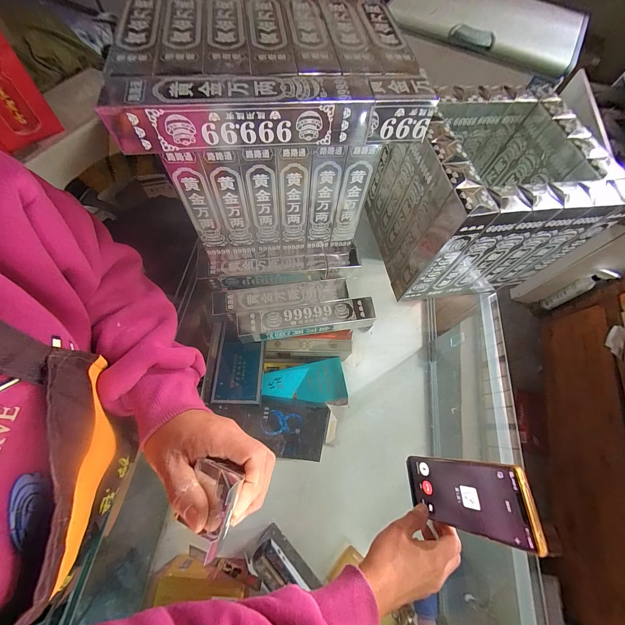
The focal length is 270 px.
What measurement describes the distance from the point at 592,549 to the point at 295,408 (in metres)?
1.153

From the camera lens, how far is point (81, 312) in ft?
0.861

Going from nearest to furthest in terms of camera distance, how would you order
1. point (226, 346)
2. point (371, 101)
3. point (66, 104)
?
point (371, 101)
point (226, 346)
point (66, 104)

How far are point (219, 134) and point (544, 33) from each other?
1475mm

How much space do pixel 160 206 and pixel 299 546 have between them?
1.094 meters

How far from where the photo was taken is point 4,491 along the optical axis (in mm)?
165

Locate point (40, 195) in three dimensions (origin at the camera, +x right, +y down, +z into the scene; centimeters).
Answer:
(-20.2, -8.7, 19.9)

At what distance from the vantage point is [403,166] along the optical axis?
41.8 centimetres

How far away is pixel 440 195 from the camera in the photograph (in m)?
0.341

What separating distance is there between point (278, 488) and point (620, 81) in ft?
5.987

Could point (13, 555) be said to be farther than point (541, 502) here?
No

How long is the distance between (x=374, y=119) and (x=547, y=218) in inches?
9.95

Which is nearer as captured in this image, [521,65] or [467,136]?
[467,136]

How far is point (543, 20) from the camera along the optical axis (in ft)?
3.216

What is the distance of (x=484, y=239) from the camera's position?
349mm

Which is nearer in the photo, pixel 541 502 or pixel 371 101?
pixel 371 101

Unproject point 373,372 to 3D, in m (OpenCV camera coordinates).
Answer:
(0.154, 0.151, 0.674)

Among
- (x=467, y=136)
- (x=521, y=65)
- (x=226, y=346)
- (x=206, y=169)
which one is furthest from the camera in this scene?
(x=521, y=65)

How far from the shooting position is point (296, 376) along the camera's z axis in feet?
2.022

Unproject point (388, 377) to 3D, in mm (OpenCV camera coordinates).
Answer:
(190, 161, 669)

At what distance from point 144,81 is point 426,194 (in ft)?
1.095

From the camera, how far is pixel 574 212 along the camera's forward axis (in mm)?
327

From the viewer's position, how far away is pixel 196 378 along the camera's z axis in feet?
1.047
